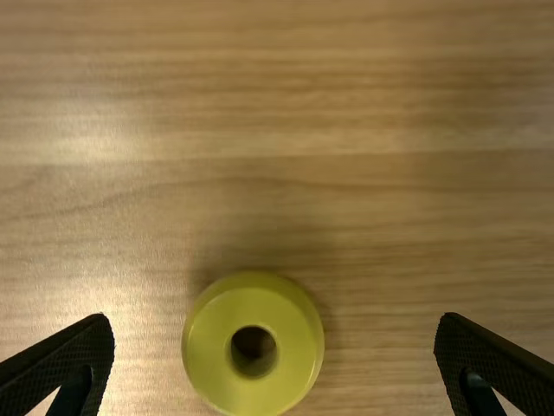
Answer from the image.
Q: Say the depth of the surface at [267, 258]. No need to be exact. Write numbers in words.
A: Thirteen centimetres.
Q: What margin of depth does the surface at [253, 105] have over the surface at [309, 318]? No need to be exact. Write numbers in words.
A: Two centimetres.
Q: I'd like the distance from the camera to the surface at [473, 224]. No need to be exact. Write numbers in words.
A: Thirteen centimetres.
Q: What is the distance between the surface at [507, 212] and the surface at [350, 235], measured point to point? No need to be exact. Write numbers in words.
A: Six centimetres.
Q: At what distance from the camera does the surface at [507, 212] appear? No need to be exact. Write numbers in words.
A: Thirteen centimetres.
